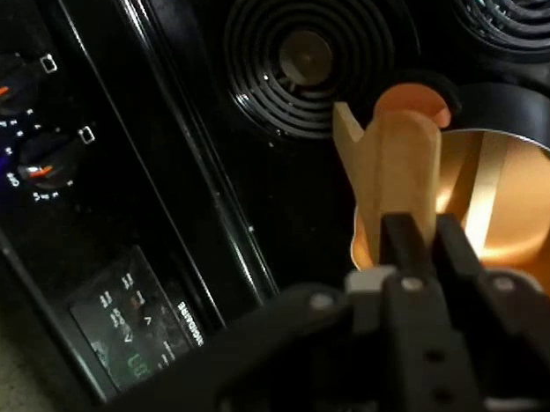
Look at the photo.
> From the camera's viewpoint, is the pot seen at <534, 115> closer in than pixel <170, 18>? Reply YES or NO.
YES
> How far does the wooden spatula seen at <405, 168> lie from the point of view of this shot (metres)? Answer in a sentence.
The depth is 0.165m.
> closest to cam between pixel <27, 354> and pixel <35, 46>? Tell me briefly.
Pixel <35, 46>, it seems.
